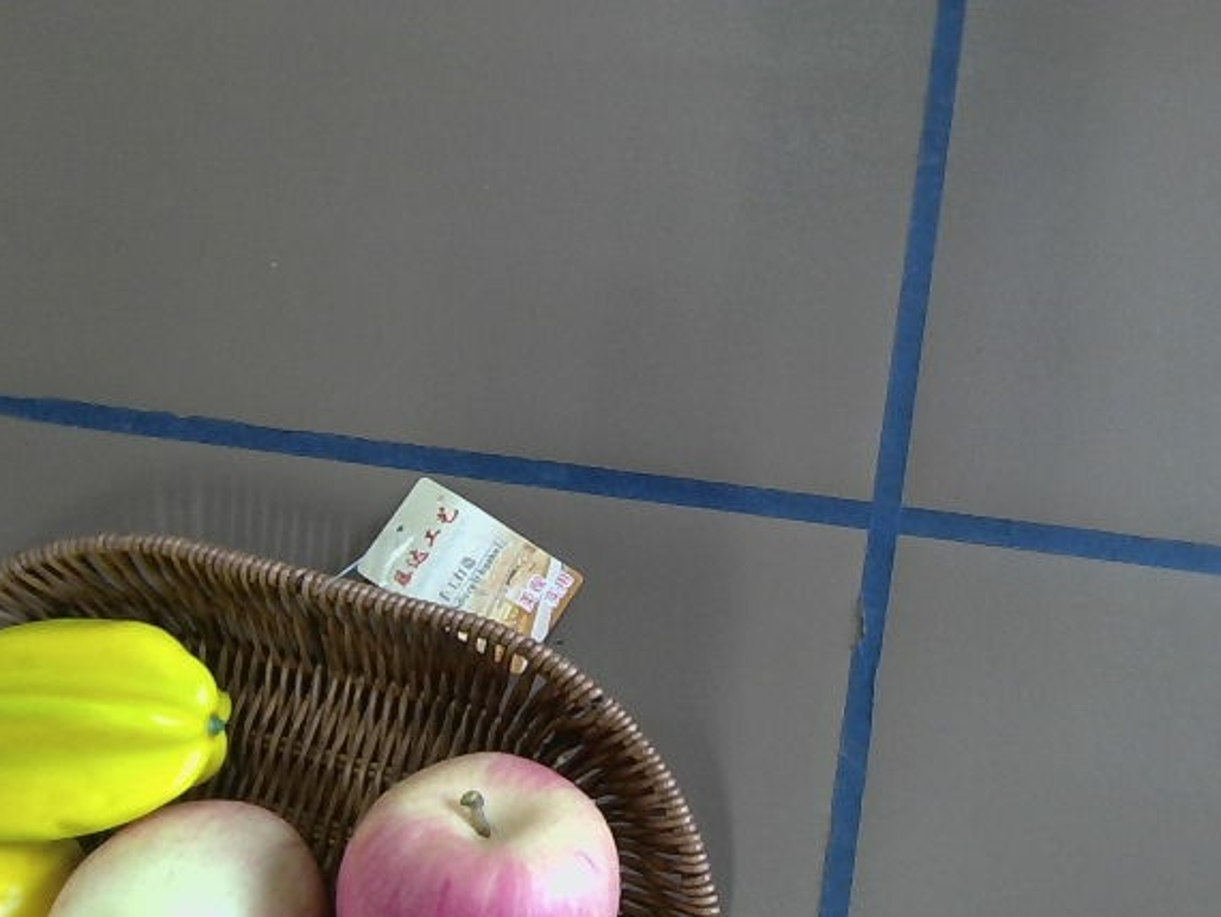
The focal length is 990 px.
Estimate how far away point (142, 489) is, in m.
0.38
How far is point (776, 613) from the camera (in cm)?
35.3
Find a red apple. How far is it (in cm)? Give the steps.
Position in the image: (478, 873)
Opposite edges: (337, 890), (617, 890)
Size in the image = 617 − 337 = 280 px
Physical size ≈ 8.0 cm
Distance = focal length × physical size / size in the image = 990 × 8.0 / 280 = 28.3 cm
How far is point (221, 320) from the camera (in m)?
0.38
